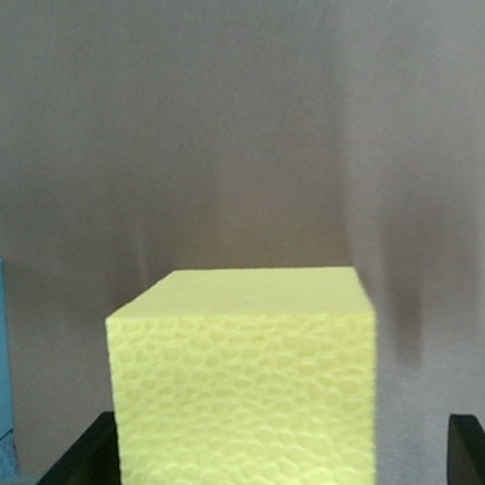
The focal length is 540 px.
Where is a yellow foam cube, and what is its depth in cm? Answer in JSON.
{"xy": [244, 409], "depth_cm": 11.7}
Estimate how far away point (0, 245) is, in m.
0.18
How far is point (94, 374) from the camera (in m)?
0.18
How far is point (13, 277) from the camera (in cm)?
17.8
